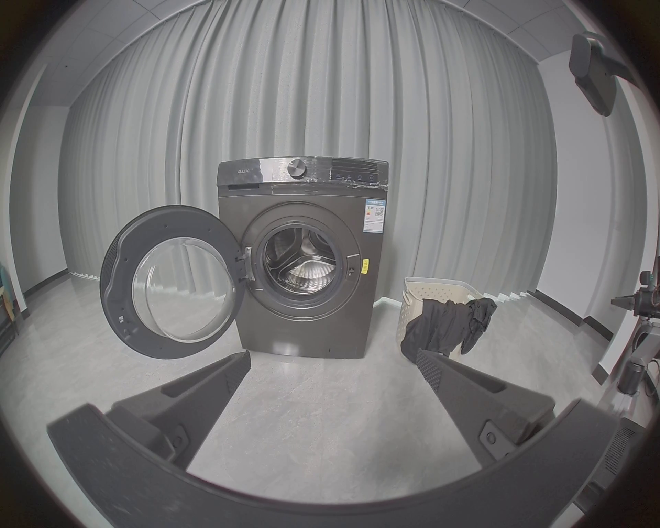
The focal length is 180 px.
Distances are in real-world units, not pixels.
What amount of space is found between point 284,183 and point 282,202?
0.063 m

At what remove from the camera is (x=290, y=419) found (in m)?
0.501

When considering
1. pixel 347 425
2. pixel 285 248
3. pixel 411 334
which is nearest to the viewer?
pixel 347 425

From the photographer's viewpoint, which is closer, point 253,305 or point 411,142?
point 253,305

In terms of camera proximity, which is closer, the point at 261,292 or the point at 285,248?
the point at 261,292

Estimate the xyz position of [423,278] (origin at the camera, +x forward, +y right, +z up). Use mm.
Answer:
(876, 492, -75)

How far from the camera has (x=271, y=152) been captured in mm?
984

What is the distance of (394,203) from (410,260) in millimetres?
399

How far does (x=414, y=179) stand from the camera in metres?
1.023

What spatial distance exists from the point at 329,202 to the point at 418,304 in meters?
0.526

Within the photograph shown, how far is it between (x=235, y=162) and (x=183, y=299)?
121.7cm

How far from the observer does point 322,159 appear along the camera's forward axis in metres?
0.516

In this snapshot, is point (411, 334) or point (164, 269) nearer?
point (411, 334)

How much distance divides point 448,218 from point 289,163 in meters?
1.169

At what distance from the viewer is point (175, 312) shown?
0.990m

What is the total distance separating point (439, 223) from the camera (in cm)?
108.8

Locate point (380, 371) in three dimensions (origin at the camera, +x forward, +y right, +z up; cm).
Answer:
(72.3, 22.8, -48.8)

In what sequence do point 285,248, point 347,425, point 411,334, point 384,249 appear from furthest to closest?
point 384,249 → point 285,248 → point 411,334 → point 347,425

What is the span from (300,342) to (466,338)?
73.9 cm

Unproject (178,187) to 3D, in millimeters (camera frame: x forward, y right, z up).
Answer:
(950, -1046, 530)

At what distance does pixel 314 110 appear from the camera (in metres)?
0.881

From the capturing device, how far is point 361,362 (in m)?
0.774

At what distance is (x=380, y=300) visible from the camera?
4.329ft
